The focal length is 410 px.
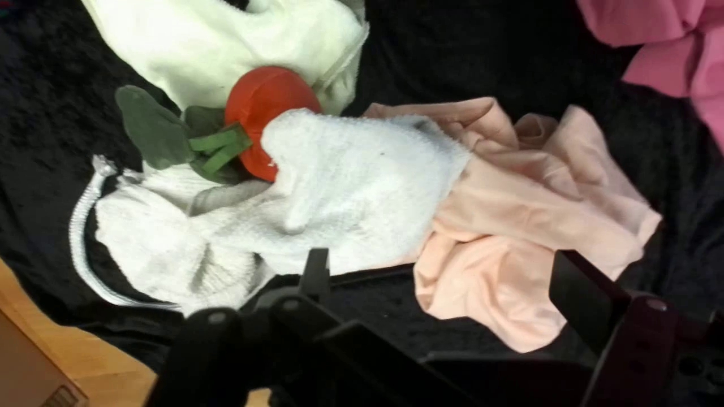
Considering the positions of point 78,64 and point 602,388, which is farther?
point 78,64

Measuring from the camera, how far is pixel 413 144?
0.265m

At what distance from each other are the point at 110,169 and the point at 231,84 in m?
0.195

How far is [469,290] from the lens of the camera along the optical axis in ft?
1.199

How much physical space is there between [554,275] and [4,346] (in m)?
0.747

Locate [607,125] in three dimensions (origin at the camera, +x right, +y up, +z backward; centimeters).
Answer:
(19.1, 6.3, -32.6)

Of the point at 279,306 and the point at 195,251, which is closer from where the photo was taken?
the point at 279,306

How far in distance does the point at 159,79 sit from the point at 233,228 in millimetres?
163

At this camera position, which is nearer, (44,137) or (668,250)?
(668,250)

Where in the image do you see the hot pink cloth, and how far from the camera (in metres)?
(673, 63), 0.287 metres

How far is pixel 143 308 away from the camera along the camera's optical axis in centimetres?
52.3

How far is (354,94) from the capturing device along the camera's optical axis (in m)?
0.346

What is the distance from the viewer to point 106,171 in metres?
0.437

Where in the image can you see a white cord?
(82,243)

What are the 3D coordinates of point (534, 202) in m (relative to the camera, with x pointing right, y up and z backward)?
(0.115, 0.003, -0.281)

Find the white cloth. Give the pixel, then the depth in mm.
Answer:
(362, 186), 285 mm

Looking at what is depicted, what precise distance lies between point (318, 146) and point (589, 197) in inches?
7.61

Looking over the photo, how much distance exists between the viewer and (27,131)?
1.451 feet

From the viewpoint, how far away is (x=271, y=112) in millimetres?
280

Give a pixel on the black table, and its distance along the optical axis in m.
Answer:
(481, 51), 0.318 m

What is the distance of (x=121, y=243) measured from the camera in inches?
15.42
